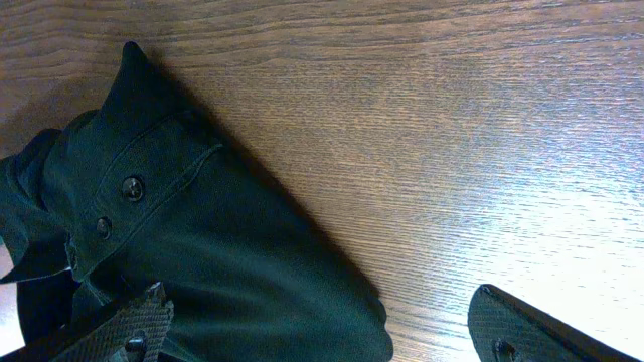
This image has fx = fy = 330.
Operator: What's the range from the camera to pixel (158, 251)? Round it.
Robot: 18 centimetres
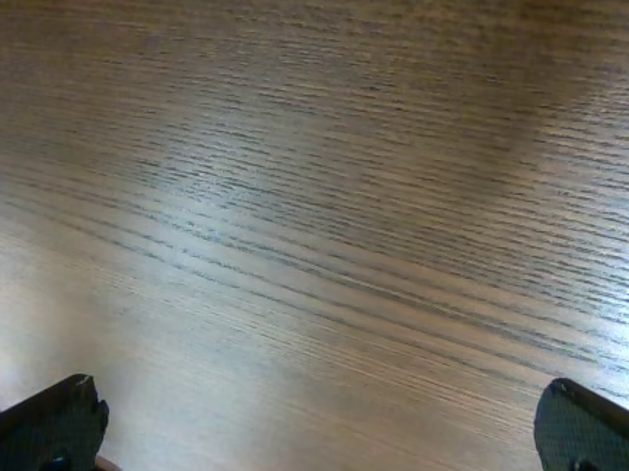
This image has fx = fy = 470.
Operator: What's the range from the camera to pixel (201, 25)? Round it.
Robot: 12 centimetres
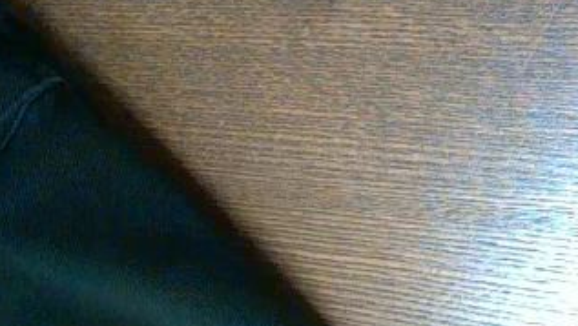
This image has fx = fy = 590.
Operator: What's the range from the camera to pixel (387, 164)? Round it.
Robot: 17 centimetres
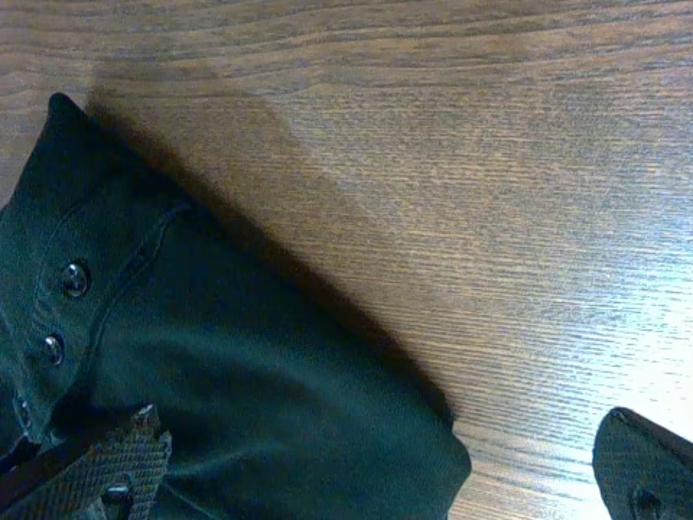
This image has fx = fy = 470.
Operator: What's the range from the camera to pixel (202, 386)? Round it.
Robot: 18 centimetres
